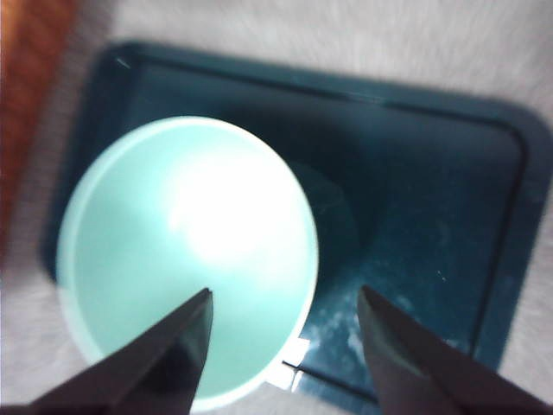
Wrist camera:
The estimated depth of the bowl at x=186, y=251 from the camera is 22.4 cm.
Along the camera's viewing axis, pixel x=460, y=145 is 19.1 cm out.
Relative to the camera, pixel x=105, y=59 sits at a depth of 25.7 cm.
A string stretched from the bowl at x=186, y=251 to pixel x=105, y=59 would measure 14.1 cm.
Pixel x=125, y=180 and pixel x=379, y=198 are 12.9 cm apart.
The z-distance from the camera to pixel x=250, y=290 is 21.5 cm.
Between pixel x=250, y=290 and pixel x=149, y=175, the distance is 8.1 cm.
